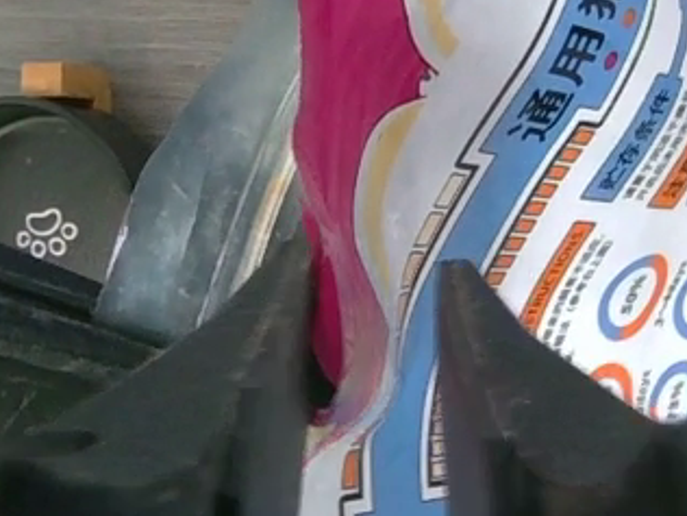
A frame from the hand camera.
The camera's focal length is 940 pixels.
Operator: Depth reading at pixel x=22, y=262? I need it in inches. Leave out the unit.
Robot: 5.4
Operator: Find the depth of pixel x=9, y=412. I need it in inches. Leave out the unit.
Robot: 5.3
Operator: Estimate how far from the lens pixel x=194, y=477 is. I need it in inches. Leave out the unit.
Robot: 2.7
